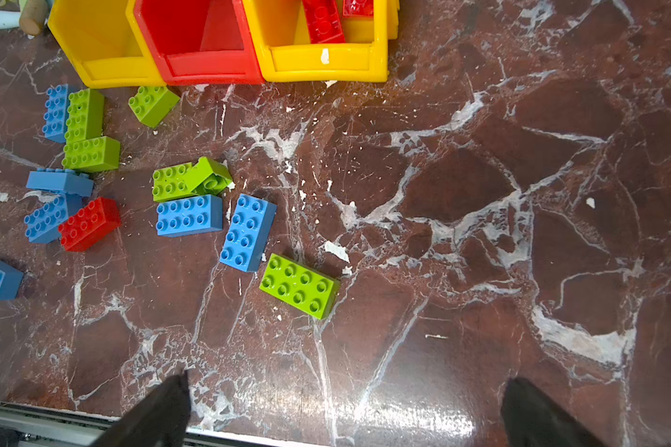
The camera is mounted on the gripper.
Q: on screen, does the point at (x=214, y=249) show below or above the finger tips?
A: above
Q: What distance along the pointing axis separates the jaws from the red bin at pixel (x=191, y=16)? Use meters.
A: 0.352
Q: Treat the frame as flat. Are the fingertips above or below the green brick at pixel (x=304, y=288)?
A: below
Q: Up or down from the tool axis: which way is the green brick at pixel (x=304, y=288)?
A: down
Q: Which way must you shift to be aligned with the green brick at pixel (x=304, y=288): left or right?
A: left
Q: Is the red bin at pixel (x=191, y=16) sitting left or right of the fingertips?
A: left
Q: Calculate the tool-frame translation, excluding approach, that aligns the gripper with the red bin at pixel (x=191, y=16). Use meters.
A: left: 0.165, up: 0.107
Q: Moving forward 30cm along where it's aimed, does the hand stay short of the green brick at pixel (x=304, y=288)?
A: no
